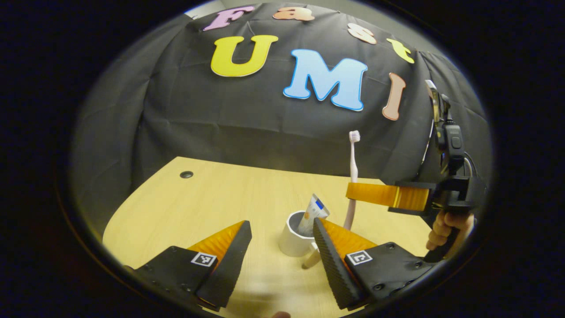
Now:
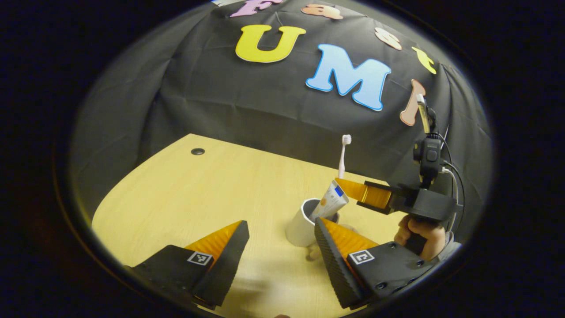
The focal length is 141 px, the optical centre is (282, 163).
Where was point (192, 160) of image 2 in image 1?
[182, 183]
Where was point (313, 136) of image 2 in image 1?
[297, 146]
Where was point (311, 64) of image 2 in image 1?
[287, 72]
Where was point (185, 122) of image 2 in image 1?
[171, 144]
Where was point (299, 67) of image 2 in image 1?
[275, 77]
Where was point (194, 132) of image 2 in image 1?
[181, 155]
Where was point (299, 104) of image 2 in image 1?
[279, 115]
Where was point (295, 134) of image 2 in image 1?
[279, 145]
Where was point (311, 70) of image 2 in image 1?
[287, 79]
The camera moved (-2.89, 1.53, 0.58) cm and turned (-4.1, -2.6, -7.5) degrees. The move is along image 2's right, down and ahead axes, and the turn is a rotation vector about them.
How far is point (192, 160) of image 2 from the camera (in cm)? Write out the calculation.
In image 1: (182, 183)
Lens distortion: too large to triangulate
Depth: about 44.0 cm
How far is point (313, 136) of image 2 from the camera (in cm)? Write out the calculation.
In image 1: (297, 146)
Lens distortion: small
Corrected for the turn = (297, 146) rotated by (4.1, 2.6, 7.5) degrees = (306, 138)
Parallax in x = 306 - 313 = -7 px, too small to triangulate
Depth: about 65.9 cm
